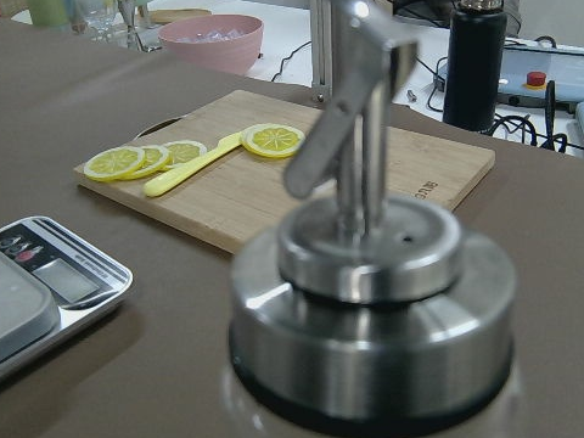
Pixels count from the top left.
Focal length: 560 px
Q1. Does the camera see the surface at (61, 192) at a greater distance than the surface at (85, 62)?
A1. No.

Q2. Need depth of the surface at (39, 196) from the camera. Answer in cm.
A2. It's about 54.2 cm away.

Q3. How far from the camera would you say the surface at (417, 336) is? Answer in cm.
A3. Roughly 17.4 cm from the viewpoint.

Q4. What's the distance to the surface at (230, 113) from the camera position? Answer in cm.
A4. About 63.4 cm.

